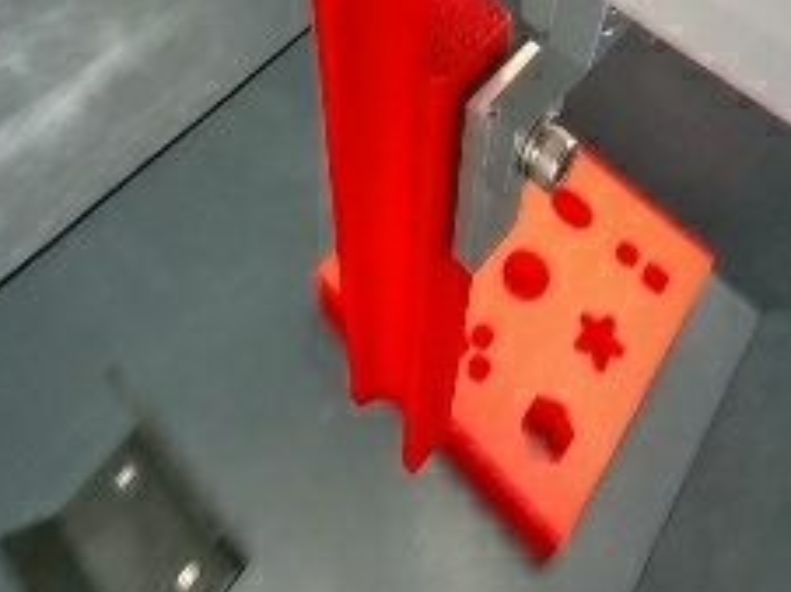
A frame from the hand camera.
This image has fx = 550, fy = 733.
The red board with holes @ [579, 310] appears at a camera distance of 423 mm.
